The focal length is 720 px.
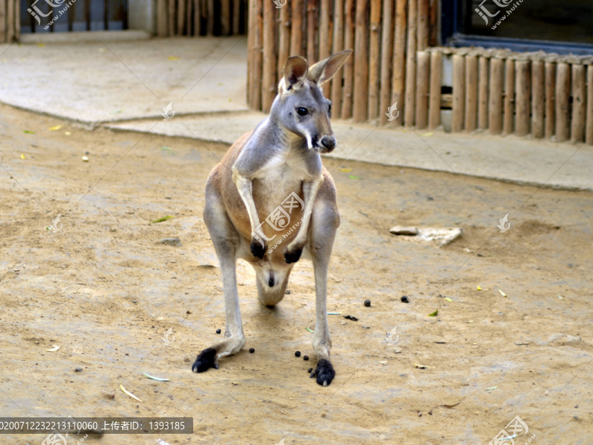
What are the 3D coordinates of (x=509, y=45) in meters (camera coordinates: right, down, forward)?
(2.52, -2.10, 8.57)

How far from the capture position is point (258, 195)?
3.93 m

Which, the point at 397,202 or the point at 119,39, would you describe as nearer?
the point at 397,202

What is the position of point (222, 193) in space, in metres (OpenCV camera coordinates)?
(-0.42, -0.16, 4.07)

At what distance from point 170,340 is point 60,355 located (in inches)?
26.8

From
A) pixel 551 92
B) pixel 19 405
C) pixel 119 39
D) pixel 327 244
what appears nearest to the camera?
pixel 19 405

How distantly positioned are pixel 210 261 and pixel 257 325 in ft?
2.88

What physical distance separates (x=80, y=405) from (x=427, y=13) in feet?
21.1

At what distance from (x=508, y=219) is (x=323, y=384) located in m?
3.11

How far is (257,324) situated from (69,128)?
179 inches

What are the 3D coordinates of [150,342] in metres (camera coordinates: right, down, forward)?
(-0.84, 0.68, 4.08)

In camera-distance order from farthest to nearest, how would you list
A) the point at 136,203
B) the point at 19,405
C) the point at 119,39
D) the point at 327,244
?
the point at 119,39 → the point at 136,203 → the point at 327,244 → the point at 19,405

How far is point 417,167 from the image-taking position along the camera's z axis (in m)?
7.32

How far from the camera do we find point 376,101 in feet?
28.2

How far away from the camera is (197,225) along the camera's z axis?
578 centimetres

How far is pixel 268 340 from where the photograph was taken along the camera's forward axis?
4.36m

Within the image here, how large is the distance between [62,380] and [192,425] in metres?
0.68

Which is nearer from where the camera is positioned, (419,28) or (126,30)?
(419,28)

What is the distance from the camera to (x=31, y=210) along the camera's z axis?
218 inches

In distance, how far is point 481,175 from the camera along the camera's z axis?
7.08m

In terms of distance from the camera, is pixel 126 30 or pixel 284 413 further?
pixel 126 30

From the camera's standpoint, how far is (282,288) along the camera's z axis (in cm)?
442

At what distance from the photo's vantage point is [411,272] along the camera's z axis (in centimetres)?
545
